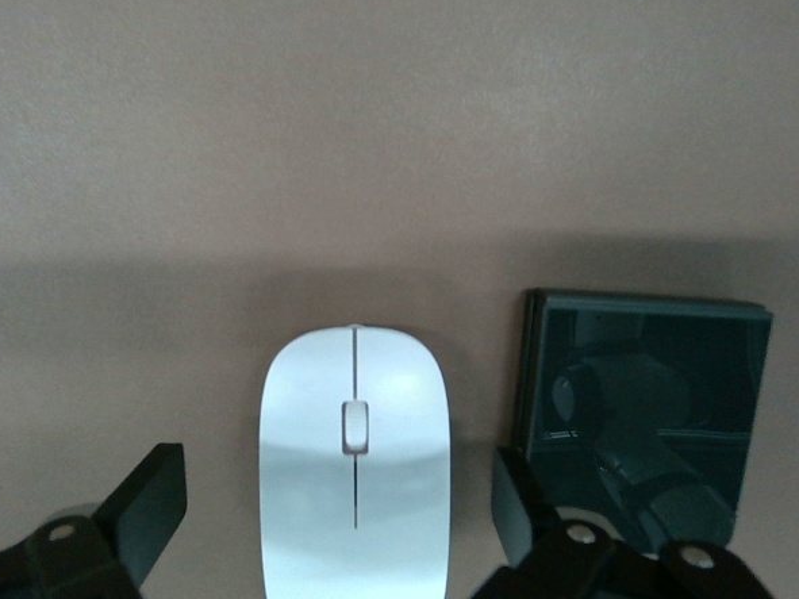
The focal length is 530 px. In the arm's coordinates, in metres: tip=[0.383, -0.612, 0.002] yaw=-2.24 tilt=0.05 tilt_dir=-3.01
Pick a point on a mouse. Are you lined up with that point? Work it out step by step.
Mouse: pixel (354, 410)
Spot straight below the gripper: (339, 478)
Error right in the picture ~ 0.006 m
Error up in the picture ~ 0.026 m
Picture right, in the arm's axes = (cos(yaw), sin(yaw)) = (cos(-2.24), sin(-2.24)) = (-0.620, -0.784)
Picture up, in the arm's axes = (-sin(yaw), cos(yaw)) = (0.784, -0.620)
Move = error right * picture right + error up * picture up = 0.006 * (-0.620, -0.784) + 0.026 * (0.784, -0.620) = (0.017, -0.021) m
Target = tip + move = (0.383, -0.612) + (0.017, -0.021) = (0.400, -0.633) m
Length of the move = sqrt(0.017**2 + (-0.021)**2) = 0.027 m
Lined up (within 0.02 m)? 0.027 >= 0.02, so no
